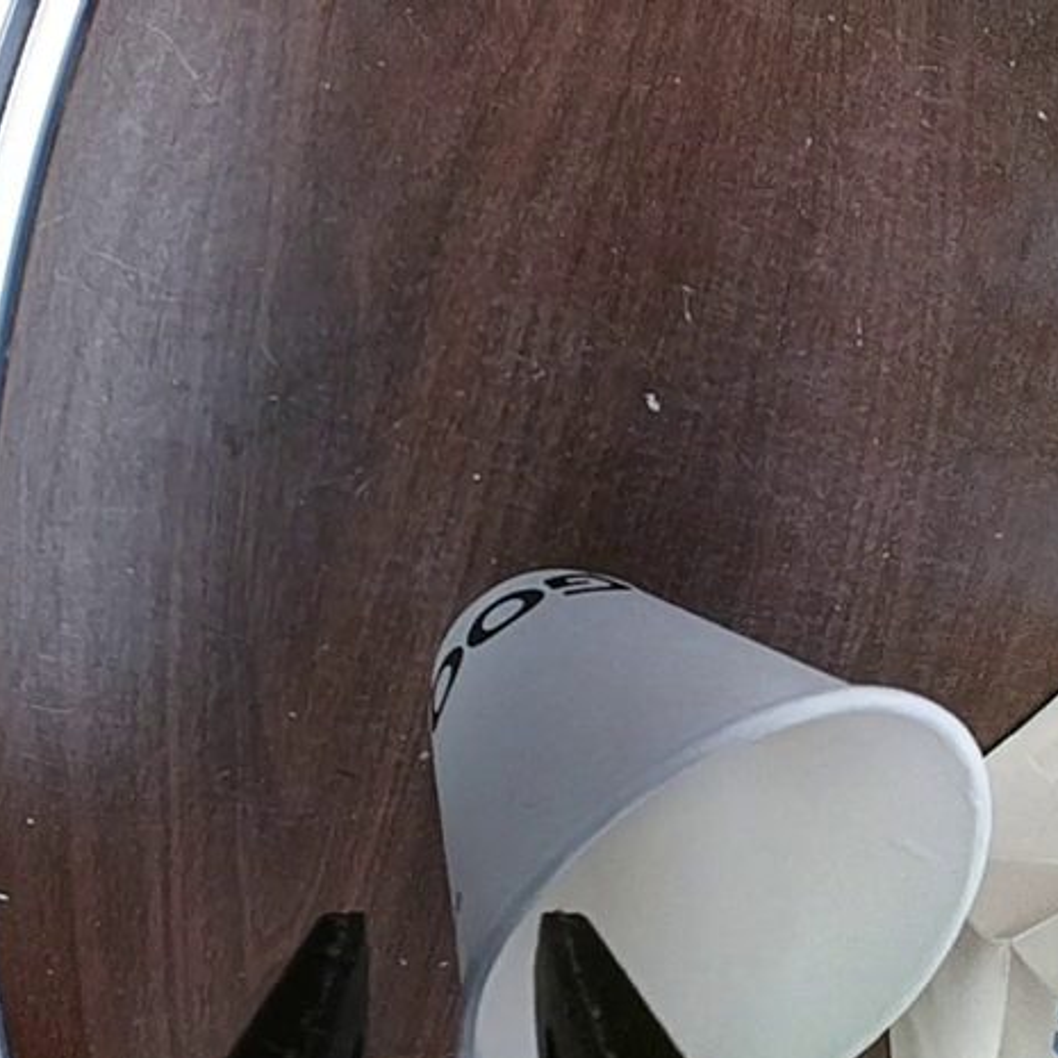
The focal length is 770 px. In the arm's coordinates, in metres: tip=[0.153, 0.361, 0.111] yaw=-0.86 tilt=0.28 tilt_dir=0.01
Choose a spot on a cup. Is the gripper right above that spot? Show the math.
Cup: at (763, 829)
Going straight down, the gripper lands at: (375, 685)
Offset right in the picture ≈ 0.072 m
Offset up in the picture ≈ -0.016 m
Picture right, in the arm's axes = (cos(yaw), sin(yaw)) = (cos(-0.86), sin(-0.86)) = (0.652, -0.758)
Picture up, in the arm's axes = (-sin(yaw), cos(yaw)) = (0.758, 0.652)
Move = offset right * picture right + offset up * picture up = 0.072 * (0.652, -0.758) + (-0.016) * (0.758, 0.652) = (0.035, -0.065) m
New position = tip + move = (0.153, 0.361) + (0.035, -0.065) = (0.188, 0.296) m
Length of the move = sqrt(0.035^2 + (-0.065)^2) = 0.074 m
Lined up (within 0.02 m)? 0.074 >= 0.02, so no
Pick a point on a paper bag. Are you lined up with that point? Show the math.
Paper bag: at (1043, 999)
Going straight down, the gripper lands at: (375, 685)
Offset right in the picture ≈ 0.176 m
Offset up in the picture ≈ -0.091 m
Picture right, in the arm's axes = (cos(yaw), sin(yaw)) = (cos(-0.86), sin(-0.86)) = (0.652, -0.758)
Picture up, in the arm's axes = (-sin(yaw), cos(yaw)) = (0.758, 0.652)
Move = offset right * picture right + offset up * picture up = 0.176 * (0.652, -0.758) + (-0.091) * (0.758, 0.652) = (0.046, -0.193) m
New position = tip + move = (0.153, 0.361) + (0.046, -0.193) = (0.199, 0.168) m
Length of the move = sqrt(0.046^2 + (-0.193)^2) = 0.198 m
Lined up (within 0.02 m)? 0.198 >= 0.02, so no
